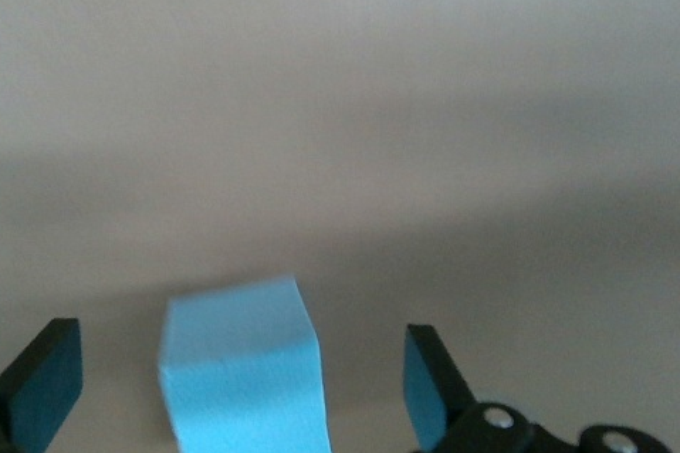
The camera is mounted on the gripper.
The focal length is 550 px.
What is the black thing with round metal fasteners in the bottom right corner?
A gripper finger

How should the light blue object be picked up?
Squeeze gently on opposite sides

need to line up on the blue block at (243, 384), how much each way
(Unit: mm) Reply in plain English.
Adjust 2 millimeters left and 20 millimeters down.

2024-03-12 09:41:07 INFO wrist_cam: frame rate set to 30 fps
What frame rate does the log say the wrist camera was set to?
The wrist camera was set to 30 fps.

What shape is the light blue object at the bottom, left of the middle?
Roughly a cube

